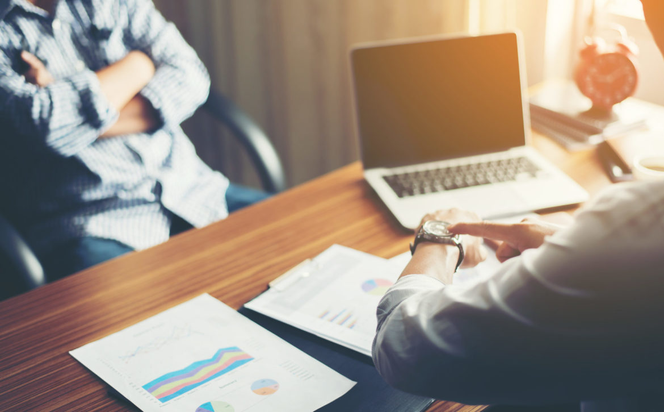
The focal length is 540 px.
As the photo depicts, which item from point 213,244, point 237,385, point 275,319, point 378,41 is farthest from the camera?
point 378,41

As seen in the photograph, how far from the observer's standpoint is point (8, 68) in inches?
47.6

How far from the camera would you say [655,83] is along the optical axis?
5.63 feet

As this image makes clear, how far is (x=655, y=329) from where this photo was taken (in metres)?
0.45

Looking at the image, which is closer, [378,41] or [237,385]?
[237,385]

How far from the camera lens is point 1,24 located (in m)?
1.23

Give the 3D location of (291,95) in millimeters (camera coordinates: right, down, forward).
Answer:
(-191, -521, 2521)

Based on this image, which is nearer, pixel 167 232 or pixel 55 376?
pixel 55 376

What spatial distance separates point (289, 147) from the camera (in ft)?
8.64

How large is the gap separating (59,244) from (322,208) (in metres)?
0.64

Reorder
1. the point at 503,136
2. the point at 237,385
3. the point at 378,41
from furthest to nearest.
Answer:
the point at 378,41
the point at 503,136
the point at 237,385

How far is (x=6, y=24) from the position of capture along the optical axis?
1240 mm

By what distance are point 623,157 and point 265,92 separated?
175cm

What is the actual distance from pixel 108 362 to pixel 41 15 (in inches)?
37.2

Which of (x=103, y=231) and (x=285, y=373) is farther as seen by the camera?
(x=103, y=231)

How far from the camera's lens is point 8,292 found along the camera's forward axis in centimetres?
112

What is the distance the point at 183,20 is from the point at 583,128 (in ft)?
6.68

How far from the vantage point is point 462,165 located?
1224mm

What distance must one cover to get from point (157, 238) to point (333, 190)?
0.50 m

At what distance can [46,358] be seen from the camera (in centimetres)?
75

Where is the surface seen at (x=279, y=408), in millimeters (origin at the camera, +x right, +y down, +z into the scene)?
(-62, 239, 631)

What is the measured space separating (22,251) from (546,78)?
5.55 feet

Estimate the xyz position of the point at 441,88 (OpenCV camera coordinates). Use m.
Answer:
(0.25, -0.27, 1.23)
